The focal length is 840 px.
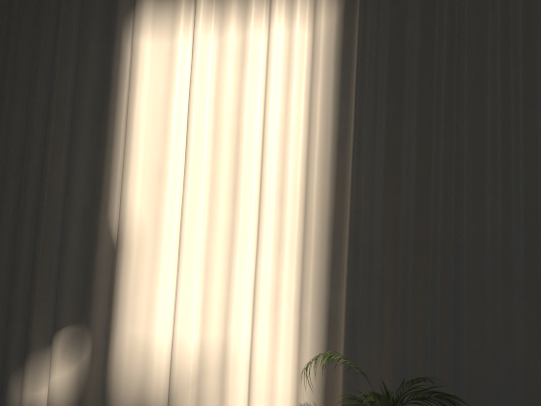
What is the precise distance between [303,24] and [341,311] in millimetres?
2299

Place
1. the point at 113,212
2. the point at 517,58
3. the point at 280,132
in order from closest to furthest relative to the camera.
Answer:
1. the point at 517,58
2. the point at 280,132
3. the point at 113,212

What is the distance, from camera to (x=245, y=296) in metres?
6.51

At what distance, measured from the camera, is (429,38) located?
6.39 metres

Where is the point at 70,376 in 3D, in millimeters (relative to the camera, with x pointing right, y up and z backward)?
(-1656, -1435, -6853)

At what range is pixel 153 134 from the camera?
706cm

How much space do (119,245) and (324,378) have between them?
2.03 m

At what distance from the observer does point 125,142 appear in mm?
7075

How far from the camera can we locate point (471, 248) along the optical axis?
5.97 meters

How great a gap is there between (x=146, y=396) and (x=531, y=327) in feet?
9.73

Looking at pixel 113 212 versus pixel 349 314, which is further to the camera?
pixel 113 212

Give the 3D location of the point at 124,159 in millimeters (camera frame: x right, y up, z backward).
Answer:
(-1215, 353, -7039)

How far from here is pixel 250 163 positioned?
6.71 metres

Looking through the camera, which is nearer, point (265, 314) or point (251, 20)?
point (265, 314)

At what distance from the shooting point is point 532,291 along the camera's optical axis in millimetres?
5753

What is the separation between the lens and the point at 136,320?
6.75 meters

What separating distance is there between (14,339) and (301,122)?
304 centimetres

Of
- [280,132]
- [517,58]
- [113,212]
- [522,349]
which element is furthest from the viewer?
[113,212]

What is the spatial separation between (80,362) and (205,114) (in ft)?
7.46

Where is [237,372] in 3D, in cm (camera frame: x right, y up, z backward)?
(-25, -130, -636)

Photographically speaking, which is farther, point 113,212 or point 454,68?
point 113,212

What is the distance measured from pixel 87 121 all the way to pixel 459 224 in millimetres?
3289

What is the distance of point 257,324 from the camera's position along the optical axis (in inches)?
250
